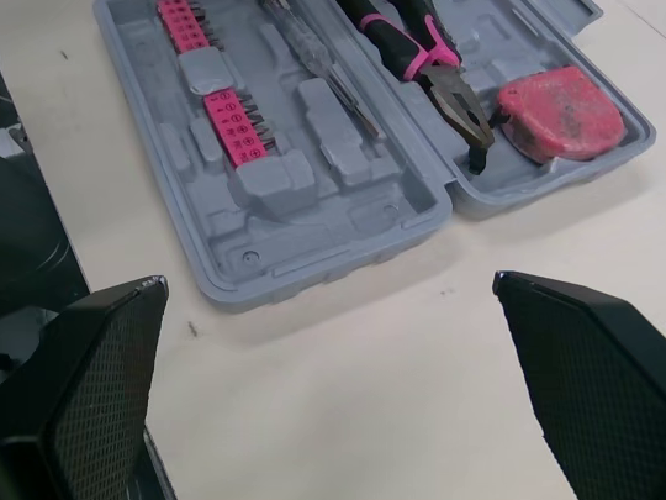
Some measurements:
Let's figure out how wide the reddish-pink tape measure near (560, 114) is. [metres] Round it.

0.06 metres.

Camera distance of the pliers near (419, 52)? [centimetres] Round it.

26 centimetres.

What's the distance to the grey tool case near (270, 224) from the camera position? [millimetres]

222 millimetres.

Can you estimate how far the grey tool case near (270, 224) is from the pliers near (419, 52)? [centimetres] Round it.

13 centimetres.

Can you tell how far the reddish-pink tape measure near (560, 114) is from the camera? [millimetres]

252 millimetres.

